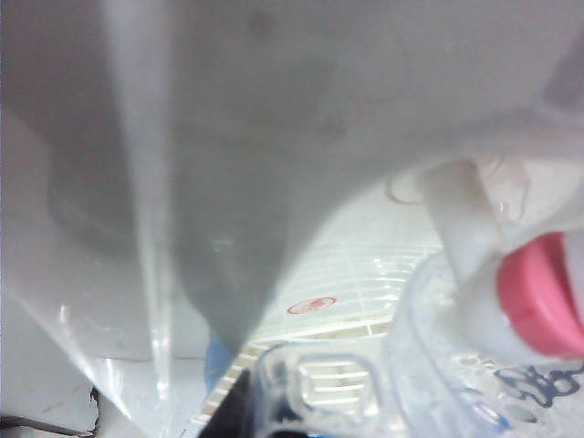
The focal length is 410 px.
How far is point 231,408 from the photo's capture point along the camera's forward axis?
0.082 meters
